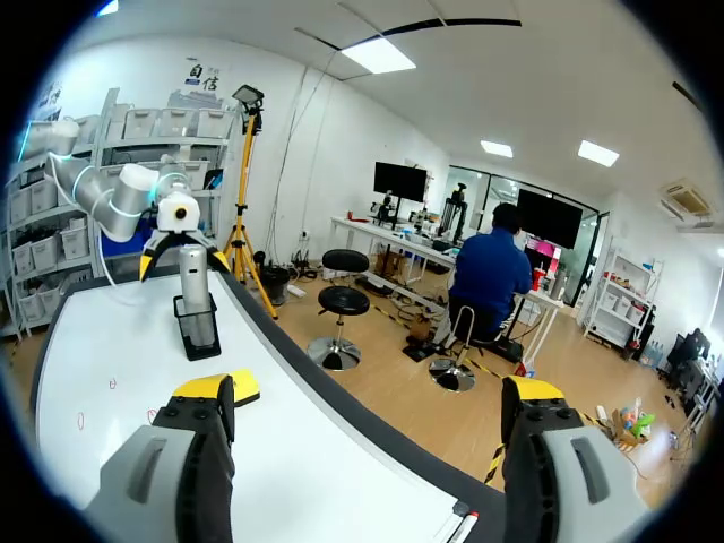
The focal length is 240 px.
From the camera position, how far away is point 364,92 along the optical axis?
2.750m

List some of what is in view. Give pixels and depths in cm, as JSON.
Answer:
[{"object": "probe", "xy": [195, 284], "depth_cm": 30.6}, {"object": "eraser", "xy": [243, 388], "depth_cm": 29.0}]

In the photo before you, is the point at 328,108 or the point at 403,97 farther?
the point at 403,97

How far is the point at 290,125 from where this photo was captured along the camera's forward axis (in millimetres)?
2269

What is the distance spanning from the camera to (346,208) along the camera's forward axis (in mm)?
3447

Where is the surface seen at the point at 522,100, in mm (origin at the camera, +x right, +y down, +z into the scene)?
(1768, -2029, 1725)

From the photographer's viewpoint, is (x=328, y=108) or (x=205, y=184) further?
(x=328, y=108)

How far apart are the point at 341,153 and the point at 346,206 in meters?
0.808

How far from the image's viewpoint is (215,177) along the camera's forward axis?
157.6 cm

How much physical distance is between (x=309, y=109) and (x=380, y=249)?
8.215ft

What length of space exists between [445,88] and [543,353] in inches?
133.30

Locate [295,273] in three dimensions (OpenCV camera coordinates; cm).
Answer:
(-83.7, -4.4, 268.6)

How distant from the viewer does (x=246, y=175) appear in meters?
1.563

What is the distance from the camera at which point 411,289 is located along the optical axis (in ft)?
10.191

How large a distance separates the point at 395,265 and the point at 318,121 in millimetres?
2254

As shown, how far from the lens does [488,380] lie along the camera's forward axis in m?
1.555

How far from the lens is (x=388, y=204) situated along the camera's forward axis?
98.61 inches

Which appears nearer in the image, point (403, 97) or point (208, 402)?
point (208, 402)
